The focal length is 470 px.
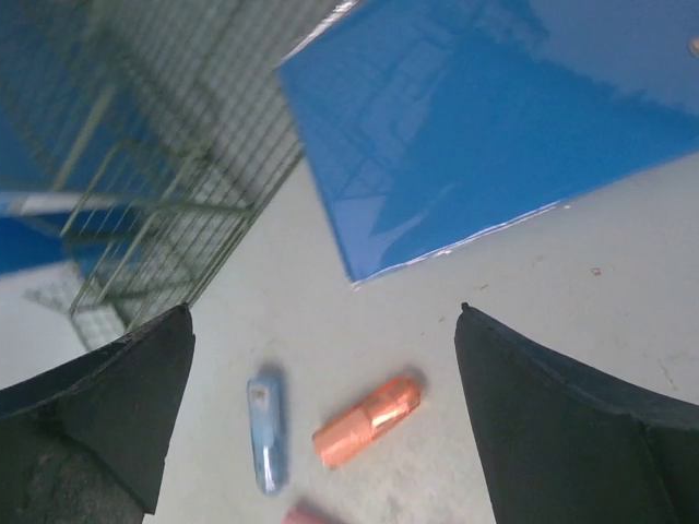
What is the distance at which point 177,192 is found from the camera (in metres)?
0.381

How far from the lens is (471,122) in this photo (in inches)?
10.35

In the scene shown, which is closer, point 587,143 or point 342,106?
point 587,143

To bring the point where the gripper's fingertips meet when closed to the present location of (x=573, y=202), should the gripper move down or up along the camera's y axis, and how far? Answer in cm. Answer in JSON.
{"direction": "up", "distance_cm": 4.8}

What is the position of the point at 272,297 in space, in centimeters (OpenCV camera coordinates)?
(-5.6, 2.6, 34.2)

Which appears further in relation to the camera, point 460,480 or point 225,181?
point 225,181

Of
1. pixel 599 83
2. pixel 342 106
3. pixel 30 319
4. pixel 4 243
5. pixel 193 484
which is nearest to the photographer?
pixel 599 83

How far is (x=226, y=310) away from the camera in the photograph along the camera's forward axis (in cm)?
36.3

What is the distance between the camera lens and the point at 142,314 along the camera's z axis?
0.410 meters

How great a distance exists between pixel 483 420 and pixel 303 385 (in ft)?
0.727

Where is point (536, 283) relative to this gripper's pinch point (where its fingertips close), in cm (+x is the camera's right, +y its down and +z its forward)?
(10.9, -0.6, 10.8)

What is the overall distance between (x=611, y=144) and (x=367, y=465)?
233mm

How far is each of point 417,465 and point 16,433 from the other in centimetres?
26.5

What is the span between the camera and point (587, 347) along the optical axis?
0.808ft

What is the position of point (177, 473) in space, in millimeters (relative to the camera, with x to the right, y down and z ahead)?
(-147, 180, 393)

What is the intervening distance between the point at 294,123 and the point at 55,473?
0.290 metres

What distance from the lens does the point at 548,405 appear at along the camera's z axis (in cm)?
8.9

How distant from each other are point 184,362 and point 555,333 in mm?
196

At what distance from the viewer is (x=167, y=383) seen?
122mm

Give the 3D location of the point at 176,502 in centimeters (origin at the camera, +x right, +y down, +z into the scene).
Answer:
(-14.8, 20.6, 39.4)

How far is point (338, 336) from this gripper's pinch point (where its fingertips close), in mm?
170

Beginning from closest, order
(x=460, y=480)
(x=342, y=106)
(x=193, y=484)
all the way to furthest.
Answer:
(x=460, y=480) < (x=342, y=106) < (x=193, y=484)

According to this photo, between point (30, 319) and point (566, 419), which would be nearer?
point (566, 419)

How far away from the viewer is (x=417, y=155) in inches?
11.04

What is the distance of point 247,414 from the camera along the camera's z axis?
354 millimetres

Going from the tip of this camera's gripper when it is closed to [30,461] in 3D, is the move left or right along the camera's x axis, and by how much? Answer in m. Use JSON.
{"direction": "left", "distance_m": 0.037}

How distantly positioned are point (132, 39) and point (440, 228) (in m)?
0.333
